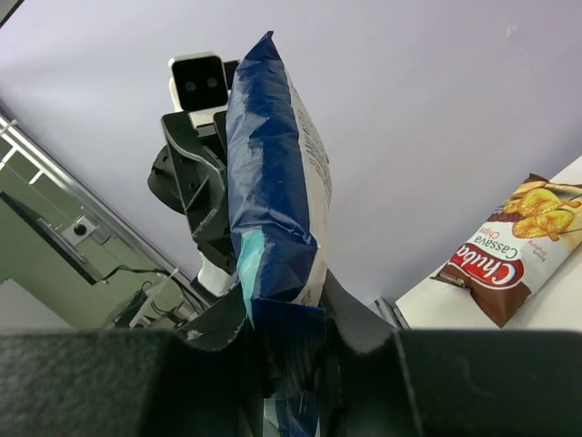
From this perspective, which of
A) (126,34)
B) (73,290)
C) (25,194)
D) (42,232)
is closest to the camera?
(42,232)

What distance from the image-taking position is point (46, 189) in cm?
204.2

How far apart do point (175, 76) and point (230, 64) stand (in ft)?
0.154

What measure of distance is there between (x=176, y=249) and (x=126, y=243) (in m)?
0.103

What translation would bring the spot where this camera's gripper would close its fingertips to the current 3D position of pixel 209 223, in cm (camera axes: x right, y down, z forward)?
(-5.2, -1.9, 7.4)

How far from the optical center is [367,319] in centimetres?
8.6

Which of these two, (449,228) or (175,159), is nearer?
(175,159)

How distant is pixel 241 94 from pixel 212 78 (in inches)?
7.71

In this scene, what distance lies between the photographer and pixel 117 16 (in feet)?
2.083

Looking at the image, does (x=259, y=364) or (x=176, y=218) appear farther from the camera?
(x=176, y=218)

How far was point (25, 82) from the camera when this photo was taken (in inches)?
26.02

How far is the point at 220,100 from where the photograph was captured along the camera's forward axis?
0.308 m

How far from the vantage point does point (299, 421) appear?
0.104 metres

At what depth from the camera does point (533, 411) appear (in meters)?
0.029

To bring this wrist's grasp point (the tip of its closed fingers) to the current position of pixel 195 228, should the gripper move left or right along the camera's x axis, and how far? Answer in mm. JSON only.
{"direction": "left", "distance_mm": 67}

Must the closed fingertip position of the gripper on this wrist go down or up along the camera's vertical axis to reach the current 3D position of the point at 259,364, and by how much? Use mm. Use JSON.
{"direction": "down", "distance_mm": 18}

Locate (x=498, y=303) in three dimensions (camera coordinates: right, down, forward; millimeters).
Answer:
(305, 121, 527)

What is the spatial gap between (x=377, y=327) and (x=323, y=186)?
0.049 metres

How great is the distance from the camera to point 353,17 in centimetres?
65.4

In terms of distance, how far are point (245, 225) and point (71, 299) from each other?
9.426 feet

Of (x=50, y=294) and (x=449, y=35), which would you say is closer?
(x=449, y=35)

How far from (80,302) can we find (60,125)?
7.223 ft

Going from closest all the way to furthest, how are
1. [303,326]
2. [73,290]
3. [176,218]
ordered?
[303,326]
[176,218]
[73,290]

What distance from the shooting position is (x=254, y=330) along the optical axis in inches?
3.44

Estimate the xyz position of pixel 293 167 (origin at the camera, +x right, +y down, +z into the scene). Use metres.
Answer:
(0.000, -0.016, 0.106)

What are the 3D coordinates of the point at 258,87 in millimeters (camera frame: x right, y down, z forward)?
(-12, -47, 123)

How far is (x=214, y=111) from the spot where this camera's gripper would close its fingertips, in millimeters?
206
